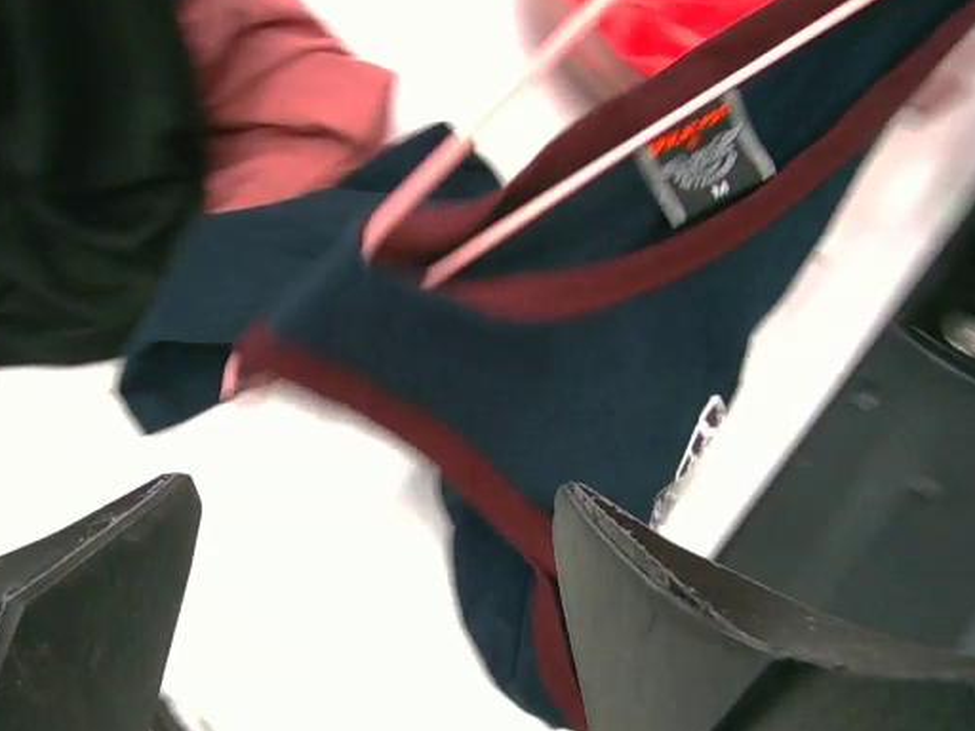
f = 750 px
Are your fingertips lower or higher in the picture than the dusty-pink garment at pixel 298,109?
The fingertips are lower in the picture.

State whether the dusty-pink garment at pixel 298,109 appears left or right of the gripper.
Left, I think.

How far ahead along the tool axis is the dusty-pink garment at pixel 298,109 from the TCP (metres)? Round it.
About 0.35 metres.

